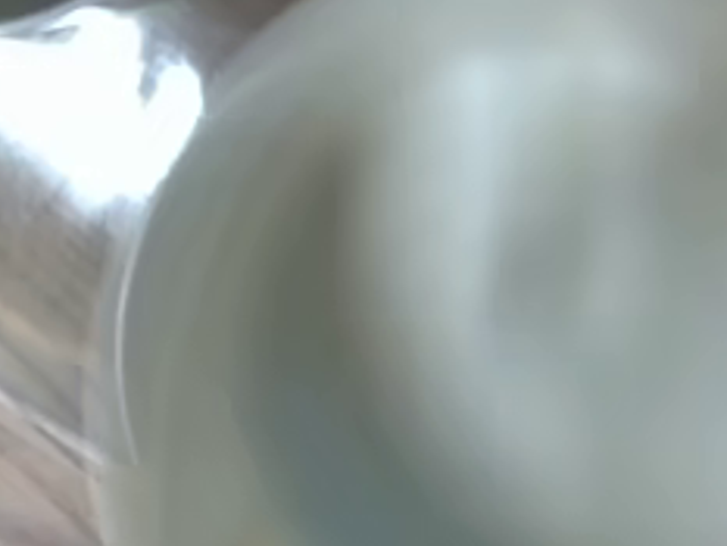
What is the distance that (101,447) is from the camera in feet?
0.759

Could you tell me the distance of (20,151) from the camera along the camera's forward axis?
215 mm

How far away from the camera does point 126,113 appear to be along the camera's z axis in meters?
0.212

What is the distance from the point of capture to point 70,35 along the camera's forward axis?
0.209 metres

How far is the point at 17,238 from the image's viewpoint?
220mm

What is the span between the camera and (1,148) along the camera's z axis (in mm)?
215

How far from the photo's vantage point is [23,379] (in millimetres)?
228

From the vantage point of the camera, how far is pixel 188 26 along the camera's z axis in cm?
20.6

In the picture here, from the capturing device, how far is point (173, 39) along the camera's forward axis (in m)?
0.207
